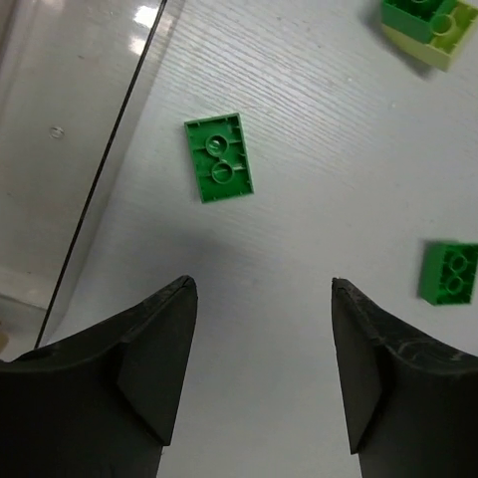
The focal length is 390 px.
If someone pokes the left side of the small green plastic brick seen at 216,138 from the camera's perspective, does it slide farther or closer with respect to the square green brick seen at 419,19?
closer
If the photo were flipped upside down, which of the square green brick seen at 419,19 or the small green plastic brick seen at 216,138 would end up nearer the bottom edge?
the square green brick
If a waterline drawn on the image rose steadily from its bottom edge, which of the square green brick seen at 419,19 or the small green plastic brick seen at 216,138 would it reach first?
the small green plastic brick
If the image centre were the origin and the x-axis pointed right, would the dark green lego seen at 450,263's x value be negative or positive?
positive
